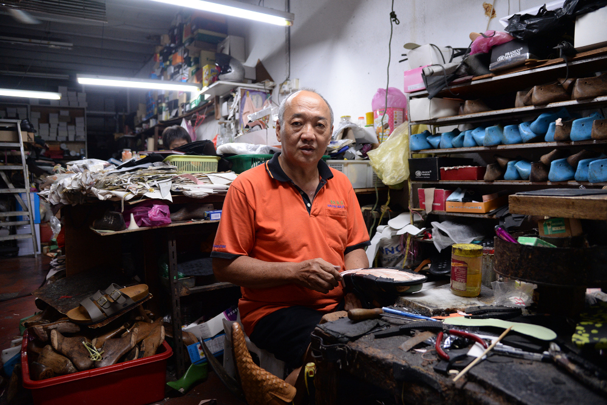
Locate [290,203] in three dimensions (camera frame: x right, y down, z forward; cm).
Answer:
(-6, 0, 175)

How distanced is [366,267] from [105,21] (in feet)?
18.4

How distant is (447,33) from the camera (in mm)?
3123

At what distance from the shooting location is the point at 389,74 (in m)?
3.65

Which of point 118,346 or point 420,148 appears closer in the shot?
point 118,346

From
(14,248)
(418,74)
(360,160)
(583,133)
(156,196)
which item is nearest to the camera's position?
(583,133)

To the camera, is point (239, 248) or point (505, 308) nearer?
point (505, 308)

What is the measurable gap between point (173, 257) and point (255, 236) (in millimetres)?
993

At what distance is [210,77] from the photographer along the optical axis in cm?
559

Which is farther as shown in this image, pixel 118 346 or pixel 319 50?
pixel 319 50

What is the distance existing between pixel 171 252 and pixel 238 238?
100 cm

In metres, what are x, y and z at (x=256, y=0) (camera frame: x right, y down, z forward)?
(-0.74, -3.19, 5.73)

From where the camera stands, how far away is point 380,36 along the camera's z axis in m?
3.74

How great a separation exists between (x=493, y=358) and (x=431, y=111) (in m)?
2.26

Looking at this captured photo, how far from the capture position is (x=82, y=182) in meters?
2.60

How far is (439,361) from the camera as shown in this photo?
2.88ft

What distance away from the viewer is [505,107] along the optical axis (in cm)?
272

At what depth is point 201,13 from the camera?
6.02 metres

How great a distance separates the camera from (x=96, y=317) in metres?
2.22

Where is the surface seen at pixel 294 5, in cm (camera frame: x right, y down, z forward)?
(-13, -268, 492)

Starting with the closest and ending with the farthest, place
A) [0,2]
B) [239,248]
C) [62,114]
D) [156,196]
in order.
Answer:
[239,248]
[156,196]
[0,2]
[62,114]

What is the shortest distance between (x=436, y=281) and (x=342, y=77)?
8.97 ft

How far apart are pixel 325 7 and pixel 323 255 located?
146 inches
